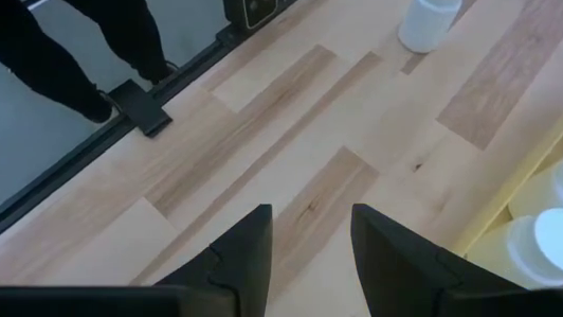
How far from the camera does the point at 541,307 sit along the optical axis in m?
0.038

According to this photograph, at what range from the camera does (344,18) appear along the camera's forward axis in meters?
0.348

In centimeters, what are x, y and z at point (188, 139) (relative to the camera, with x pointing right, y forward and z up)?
(-7.6, 28.4, 1.6)

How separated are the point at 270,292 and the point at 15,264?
0.589 feet

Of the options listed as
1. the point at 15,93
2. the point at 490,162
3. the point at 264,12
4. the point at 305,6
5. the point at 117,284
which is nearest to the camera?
the point at 117,284

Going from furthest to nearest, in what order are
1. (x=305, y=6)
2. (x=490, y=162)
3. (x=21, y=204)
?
(x=305, y=6) > (x=490, y=162) > (x=21, y=204)

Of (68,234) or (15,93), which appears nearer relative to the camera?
(68,234)

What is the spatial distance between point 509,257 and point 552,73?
8.77 inches

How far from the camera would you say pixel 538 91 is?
0.311m

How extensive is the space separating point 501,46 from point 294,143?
23.2 centimetres

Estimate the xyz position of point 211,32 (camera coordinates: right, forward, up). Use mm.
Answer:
(-235, 1147, 421)

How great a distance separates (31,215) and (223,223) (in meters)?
0.144

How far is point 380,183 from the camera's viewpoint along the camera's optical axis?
0.882 feet

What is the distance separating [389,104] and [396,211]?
0.320ft

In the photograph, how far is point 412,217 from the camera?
25.7 centimetres

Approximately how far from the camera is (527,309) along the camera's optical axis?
40mm

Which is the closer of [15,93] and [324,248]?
[324,248]

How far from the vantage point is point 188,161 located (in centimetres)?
27.5

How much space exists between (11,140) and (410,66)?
1.207 meters

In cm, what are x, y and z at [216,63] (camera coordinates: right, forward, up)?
(-6.1, 32.1, 8.9)

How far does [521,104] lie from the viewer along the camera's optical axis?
305 mm

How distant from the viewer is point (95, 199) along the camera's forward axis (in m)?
0.259

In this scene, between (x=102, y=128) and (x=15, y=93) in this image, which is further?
(x=15, y=93)
